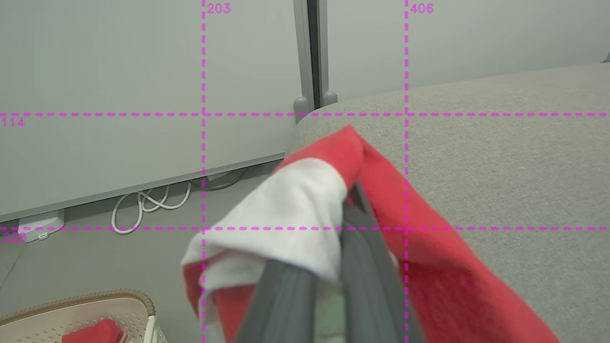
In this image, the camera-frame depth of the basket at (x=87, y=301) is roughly 0.482 metres.
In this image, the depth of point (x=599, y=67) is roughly 0.511 metres.
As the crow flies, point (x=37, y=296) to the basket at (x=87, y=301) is 0.312 metres.
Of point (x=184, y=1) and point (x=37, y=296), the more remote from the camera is point (x=37, y=296).
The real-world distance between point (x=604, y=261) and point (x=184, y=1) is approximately 0.713 metres.
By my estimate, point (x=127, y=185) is 0.793 metres from the camera.
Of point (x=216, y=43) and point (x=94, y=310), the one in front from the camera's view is point (x=94, y=310).
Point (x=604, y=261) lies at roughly 0.215 metres from the camera.
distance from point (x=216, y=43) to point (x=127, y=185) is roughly 0.430 metres
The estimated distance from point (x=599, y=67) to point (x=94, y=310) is 0.999 metres.
